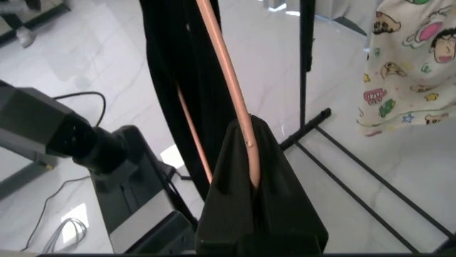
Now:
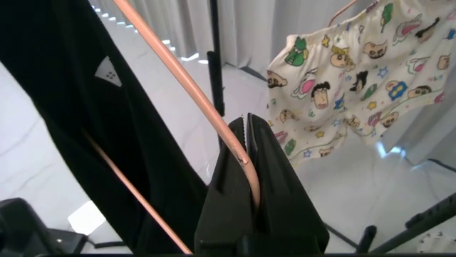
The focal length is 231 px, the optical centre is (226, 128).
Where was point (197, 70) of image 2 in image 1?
[284, 22]
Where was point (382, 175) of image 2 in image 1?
out of view
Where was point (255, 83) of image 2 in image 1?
[350, 36]
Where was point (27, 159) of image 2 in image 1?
[133, 101]
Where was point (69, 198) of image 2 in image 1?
[163, 136]
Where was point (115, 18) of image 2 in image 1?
out of view
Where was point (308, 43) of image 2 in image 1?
out of view
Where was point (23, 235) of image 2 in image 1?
[138, 153]
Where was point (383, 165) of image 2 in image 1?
out of view
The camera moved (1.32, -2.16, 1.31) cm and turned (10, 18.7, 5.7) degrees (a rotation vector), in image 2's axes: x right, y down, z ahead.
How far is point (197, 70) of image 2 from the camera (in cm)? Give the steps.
Same point in image 1: (284, 22)
Lens distortion: small
With the camera's turn undone = (284, 22) rotated by (-10, -18.7, -5.7) degrees = (198, 68)
Parallax in y = 68 - 70 = -2 px, too small to triangulate
Depth ≈ 189.4 cm
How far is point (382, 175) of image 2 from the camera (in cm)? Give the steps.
Same point in image 1: out of view, so can't triangulate
Depth ≈ 119.5 cm
